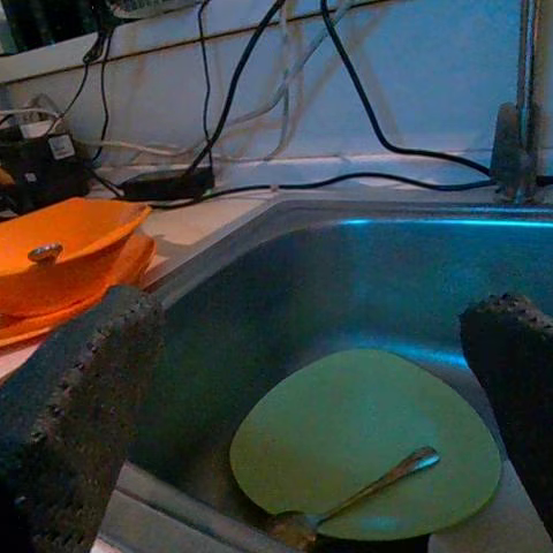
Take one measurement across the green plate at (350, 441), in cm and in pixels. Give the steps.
Actual size ~ 22.8 cm
Edge pixels: (257, 404), (489, 496)
Size in pixels = sqrt((489 - 257)**2 + (496 - 404)**2) = 250 px
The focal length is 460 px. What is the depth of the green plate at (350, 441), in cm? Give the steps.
Distance from the camera = focal length * actual size / size in pixels = 460 * 22.8 / 250 = 42.0 cm
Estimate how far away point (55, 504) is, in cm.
6.1
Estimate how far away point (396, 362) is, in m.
0.501
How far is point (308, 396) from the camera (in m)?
0.479
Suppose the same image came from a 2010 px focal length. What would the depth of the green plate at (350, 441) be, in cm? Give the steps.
Distance from the camera = focal length * actual size / size in pixels = 2010 * 22.8 / 250 = 183.3 cm
